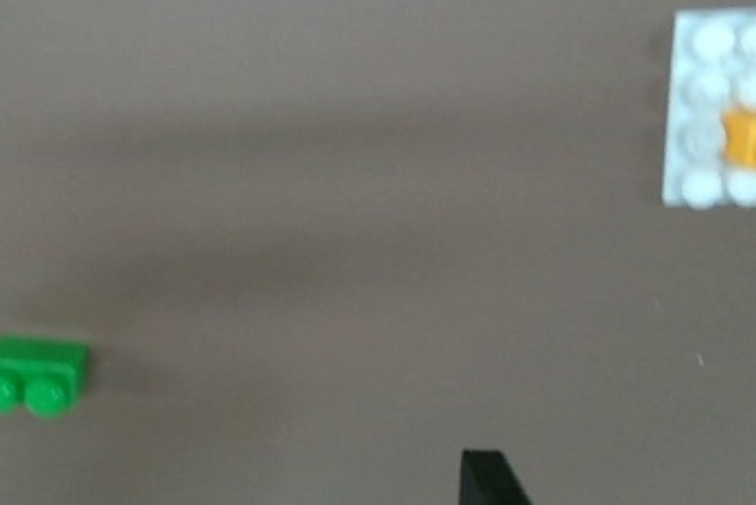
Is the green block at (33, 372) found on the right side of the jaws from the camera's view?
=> No
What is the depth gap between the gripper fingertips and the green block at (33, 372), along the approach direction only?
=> Estimated 38.4 centimetres.
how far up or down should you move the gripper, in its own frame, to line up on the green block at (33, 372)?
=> It's 12.1 centimetres down in the gripper's frame.
